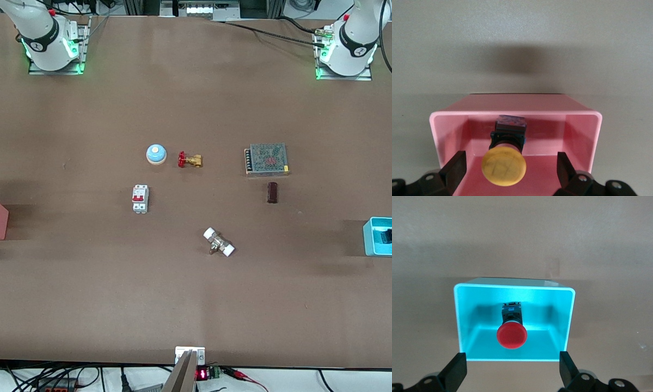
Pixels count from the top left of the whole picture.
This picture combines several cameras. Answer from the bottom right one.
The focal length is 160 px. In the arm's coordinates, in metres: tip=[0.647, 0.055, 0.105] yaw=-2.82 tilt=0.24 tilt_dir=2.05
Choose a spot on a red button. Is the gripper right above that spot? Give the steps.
Red button: at (512, 334)
Where the gripper would land: (514, 337)
Error right in the picture ≈ -0.003 m
Error up in the picture ≈ 0.004 m
Picture right, in the arm's axes = (cos(yaw), sin(yaw)) = (cos(-2.82), sin(-2.82)) = (-0.949, -0.316)
Picture up, in the arm's axes = (-sin(yaw), cos(yaw)) = (0.316, -0.949)
Move = error right · picture right + error up · picture up = -0.003 · (-0.949, -0.316) + 0.004 · (0.316, -0.949) = (0.004, -0.003) m
Target = tip + move = (0.647, 0.055) + (0.004, -0.003) = (0.651, 0.052) m
Length of the move = √(0.004² + (-0.003)²) = 0.005 m
Lined up (within 0.02 m)? 0.005 < 0.02, so yes
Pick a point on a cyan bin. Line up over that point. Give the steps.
Cyan bin: at (514, 292)
Where the gripper would land: (514, 337)
Error right in the picture ≈ 0.000 m
Error up in the picture ≈ 0.035 m
Picture right, in the arm's axes = (cos(yaw), sin(yaw)) = (cos(-2.82), sin(-2.82)) = (-0.949, -0.316)
Picture up, in the arm's axes = (-sin(yaw), cos(yaw)) = (0.316, -0.949)
Move = error right · picture right + error up · picture up = 0.000 · (-0.949, -0.316) + 0.035 · (0.316, -0.949) = (0.011, -0.033) m
Target = tip + move = (0.647, 0.055) + (0.011, -0.033) = (0.658, 0.022) m
Length of the move = √(0.011² + (-0.033)²) = 0.035 m
Already lined up (within 0.02 m)? 0.035 ≥ 0.02, so no
